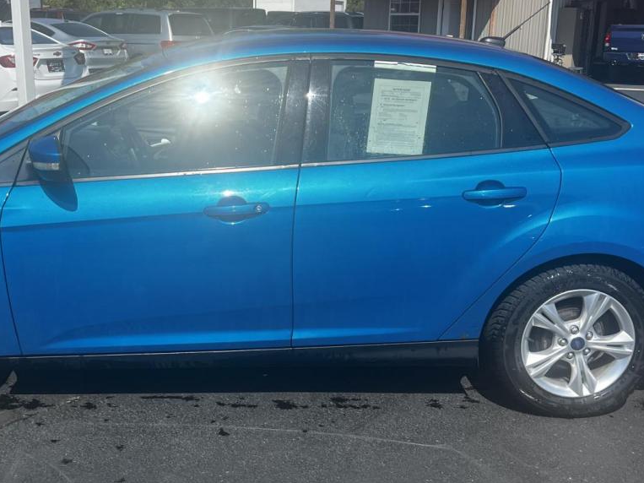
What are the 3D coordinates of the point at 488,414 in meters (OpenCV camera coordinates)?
(0.75, 0.79, 4.44)

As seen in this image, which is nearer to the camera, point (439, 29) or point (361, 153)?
point (361, 153)

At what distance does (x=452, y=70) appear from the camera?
14.2 ft

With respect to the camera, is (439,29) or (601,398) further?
(439,29)

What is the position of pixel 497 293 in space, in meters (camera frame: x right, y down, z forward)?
(0.75, 0.23, 4.25)

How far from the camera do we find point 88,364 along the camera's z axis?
4.15m

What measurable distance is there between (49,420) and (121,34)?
1844 cm

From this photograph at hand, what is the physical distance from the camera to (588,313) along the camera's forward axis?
14.2 ft

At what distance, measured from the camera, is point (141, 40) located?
69.0 feet

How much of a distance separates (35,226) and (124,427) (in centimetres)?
95

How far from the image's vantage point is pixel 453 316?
4.27 metres

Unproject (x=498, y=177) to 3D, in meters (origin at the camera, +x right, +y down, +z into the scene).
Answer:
(0.74, -0.27, 4.18)

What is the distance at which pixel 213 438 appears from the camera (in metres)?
4.04

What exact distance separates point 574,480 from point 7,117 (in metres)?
3.02

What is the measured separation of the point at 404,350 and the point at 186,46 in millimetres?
1797

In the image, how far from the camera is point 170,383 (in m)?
4.63

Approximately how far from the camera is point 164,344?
4.13 meters

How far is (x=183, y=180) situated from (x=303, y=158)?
1.69 feet

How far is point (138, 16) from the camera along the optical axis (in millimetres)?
21247

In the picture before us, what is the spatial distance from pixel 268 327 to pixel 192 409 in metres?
0.56

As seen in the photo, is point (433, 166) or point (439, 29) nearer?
point (433, 166)
